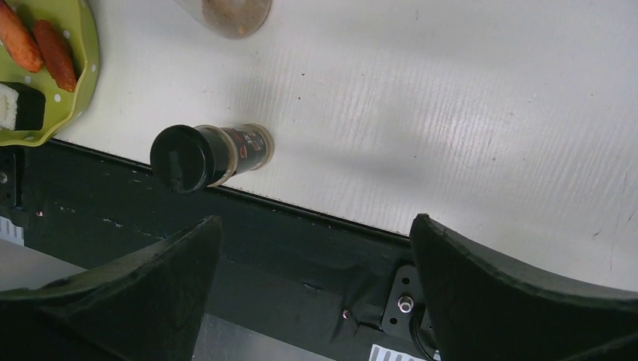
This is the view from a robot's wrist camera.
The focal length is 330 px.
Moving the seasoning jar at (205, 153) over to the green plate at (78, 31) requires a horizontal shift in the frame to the left.
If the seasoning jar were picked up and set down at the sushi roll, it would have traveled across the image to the left.
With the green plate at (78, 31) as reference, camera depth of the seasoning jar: closer.
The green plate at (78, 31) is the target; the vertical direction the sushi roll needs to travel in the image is up.
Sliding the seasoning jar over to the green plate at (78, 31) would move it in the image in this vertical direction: up.
